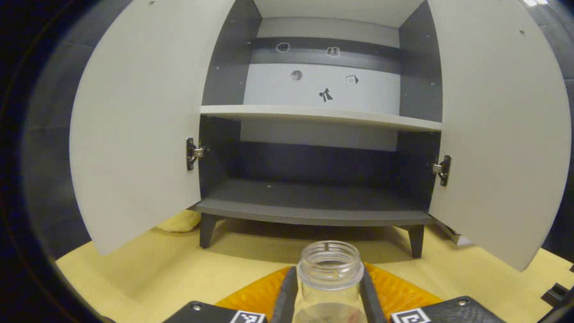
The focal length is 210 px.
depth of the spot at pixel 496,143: 168 mm
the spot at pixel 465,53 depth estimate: 209 mm
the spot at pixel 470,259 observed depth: 290 mm
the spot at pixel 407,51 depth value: 487 mm
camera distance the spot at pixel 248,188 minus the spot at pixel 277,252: 79 mm
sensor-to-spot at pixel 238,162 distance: 630 mm
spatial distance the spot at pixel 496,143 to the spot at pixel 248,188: 528 mm
